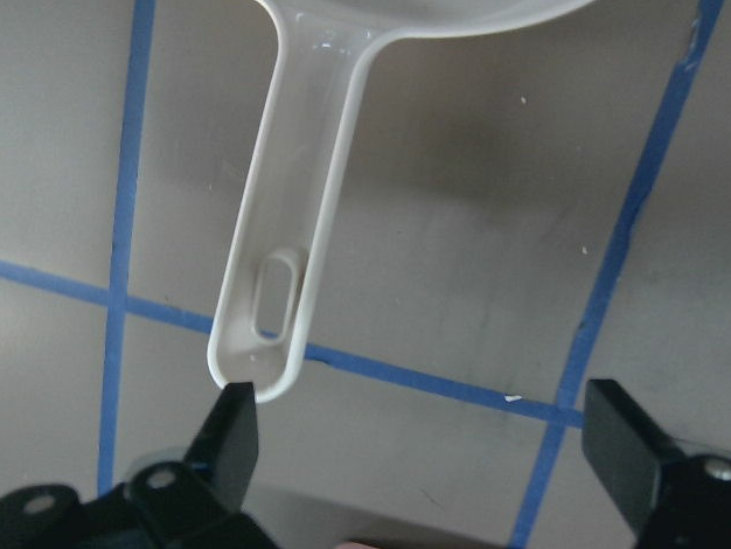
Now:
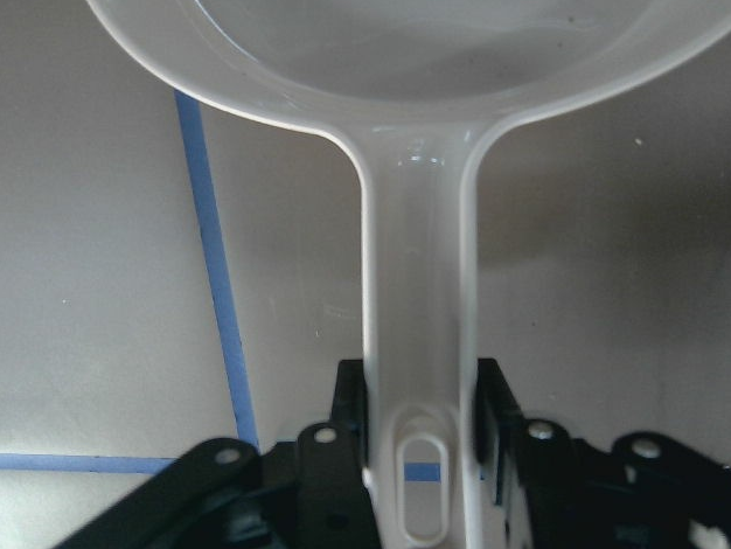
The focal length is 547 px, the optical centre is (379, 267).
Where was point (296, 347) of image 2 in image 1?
[187, 194]
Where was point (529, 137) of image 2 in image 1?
[439, 67]
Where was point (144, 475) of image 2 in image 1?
[9, 282]
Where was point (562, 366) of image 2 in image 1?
[411, 275]
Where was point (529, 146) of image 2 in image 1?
[436, 75]
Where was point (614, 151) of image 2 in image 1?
[502, 101]
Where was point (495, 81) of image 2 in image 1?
[424, 7]
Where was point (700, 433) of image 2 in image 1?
[503, 362]
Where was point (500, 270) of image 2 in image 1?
[383, 176]
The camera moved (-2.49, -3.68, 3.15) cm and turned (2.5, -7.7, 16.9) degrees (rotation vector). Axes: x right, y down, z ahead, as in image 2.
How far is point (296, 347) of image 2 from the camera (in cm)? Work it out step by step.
Match in image 1: (187, 194)
Lens distortion: small
Without the rotation = (187, 194) rotated by (-2.5, 7.7, -16.9) degrees = (257, 266)
Parallax in y = 266 - 347 = -81 px
Pixels from centre = 266 - 267 = -1 px
Depth = (focal length · move down - pixels from centre · move ahead) / parallax = (547 · (-3.68) - (-1) · 3.15) / (-81) = (-2012.96 - (-3.15)) / (-81) = -2009.81 / (-81) = 24.8 cm
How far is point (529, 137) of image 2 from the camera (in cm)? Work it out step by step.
Match in image 1: (439, 67)
Lens distortion: small
Without the rotation = (439, 67) rotated by (-2.5, 7.7, -16.9) degrees = (454, 71)
Parallax in x = 454 - 529 = -75 px
Pixels from centre = 454 - 379 = 75 px
Depth = (focal length · move right - pixels from centre · move ahead) / parallax = (547 · (-2.49) - 75 · 3.15) / (-75) = (-1362.03 - 236.25) / (-75) = -1598.28 / (-75) = 21.3 cm
